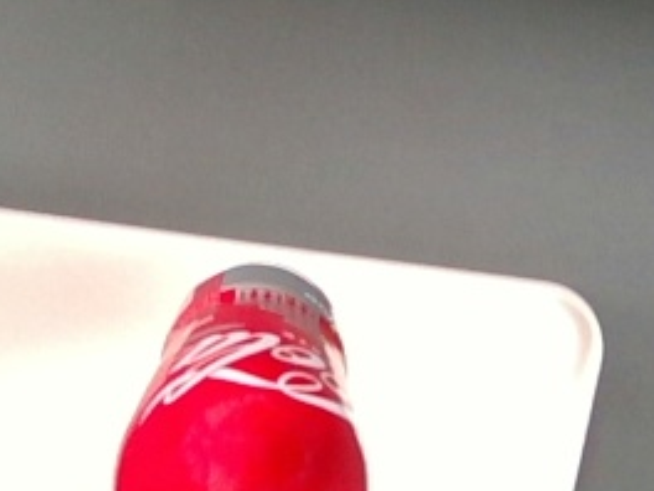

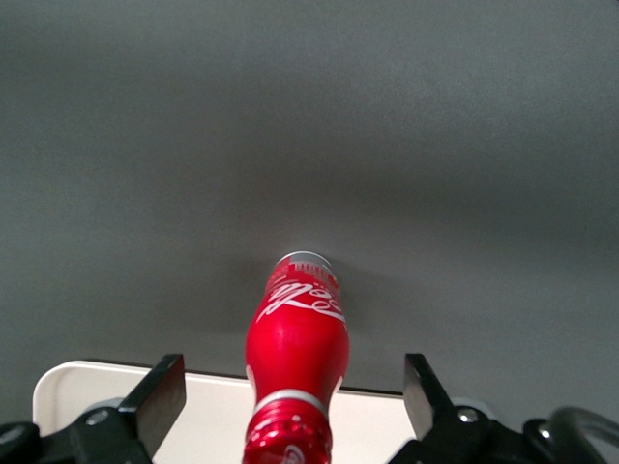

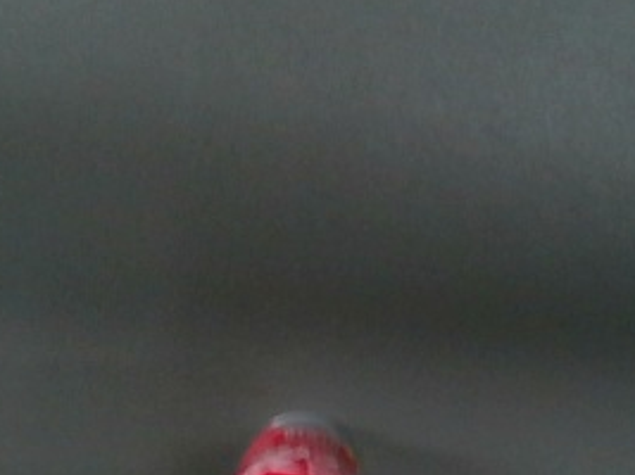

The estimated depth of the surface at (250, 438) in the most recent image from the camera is 406 mm.
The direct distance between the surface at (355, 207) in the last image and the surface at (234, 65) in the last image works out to 81 mm.
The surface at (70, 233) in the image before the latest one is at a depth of 270 mm.
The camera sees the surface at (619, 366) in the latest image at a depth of 407 mm.
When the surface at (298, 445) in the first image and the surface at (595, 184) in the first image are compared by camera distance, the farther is the surface at (595, 184) in the first image.
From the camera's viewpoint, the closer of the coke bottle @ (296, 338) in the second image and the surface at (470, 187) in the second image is the coke bottle @ (296, 338) in the second image.
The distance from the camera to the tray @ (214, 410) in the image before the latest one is 297 mm.
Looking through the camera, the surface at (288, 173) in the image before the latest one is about 266 mm away.
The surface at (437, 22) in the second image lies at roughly 249 mm from the camera.
